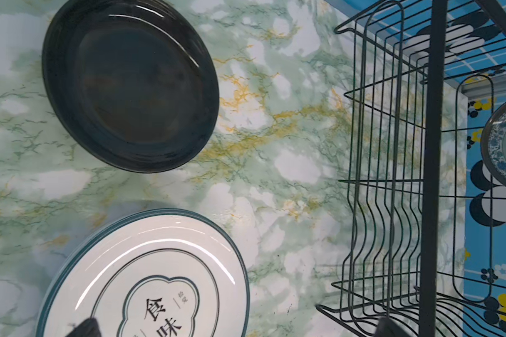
**If the photo were mistakenly rotated 180 degrees and then flipped top-to-bottom, which side of centre would the black plate located at (131,83) be on, right or left?**
Right.

**If you stood opposite the camera facing the lens, which side is the black plate located at (131,83) on, left or right?**
Right.

**Suppose the cream plate located at (156,277) gets nudged to the left in the picture; would it end up more centred?**
No.

